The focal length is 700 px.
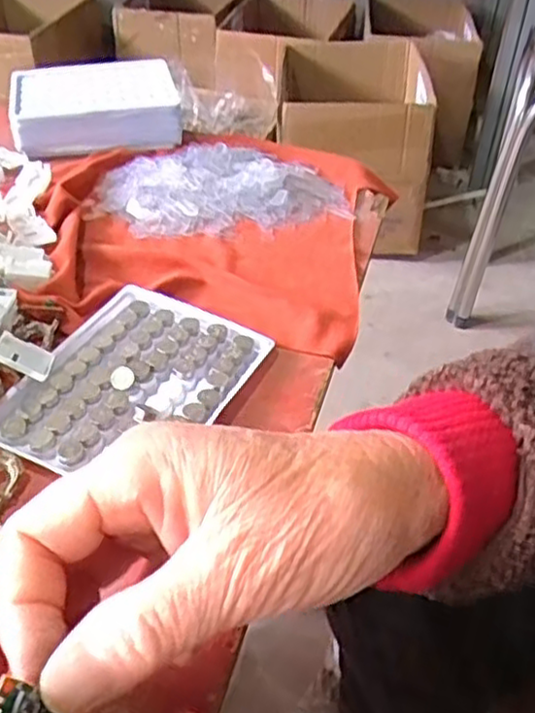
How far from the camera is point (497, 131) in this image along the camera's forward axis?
1.640 metres

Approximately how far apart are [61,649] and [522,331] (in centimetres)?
123.4

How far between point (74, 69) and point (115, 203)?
200mm

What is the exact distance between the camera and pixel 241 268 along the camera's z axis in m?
0.438

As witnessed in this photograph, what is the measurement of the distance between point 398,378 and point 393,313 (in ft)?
0.507

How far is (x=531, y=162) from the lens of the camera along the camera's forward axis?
176.1cm

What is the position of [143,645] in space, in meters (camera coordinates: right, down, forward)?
(-0.031, 0.071, 0.176)

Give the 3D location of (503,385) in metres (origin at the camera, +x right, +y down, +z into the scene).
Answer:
(0.080, 0.010, 0.242)

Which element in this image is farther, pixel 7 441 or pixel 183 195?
pixel 183 195

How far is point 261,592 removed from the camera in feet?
0.608

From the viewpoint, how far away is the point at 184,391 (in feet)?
1.144

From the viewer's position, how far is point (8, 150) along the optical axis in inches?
21.80

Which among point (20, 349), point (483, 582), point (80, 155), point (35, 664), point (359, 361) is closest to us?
point (35, 664)

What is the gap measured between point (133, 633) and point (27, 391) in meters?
0.185

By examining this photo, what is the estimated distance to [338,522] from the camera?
0.634ft

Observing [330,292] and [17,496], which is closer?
[17,496]

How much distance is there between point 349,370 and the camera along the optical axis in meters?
1.155

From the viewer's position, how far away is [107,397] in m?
0.333

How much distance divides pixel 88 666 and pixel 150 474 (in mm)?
50

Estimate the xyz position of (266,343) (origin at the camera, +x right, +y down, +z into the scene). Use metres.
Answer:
(-0.001, -0.007, 0.377)

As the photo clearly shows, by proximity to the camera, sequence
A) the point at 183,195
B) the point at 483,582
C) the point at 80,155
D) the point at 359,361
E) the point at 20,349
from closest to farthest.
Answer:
1. the point at 483,582
2. the point at 20,349
3. the point at 183,195
4. the point at 80,155
5. the point at 359,361

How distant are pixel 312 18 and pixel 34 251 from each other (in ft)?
5.559

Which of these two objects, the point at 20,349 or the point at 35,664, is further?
the point at 20,349
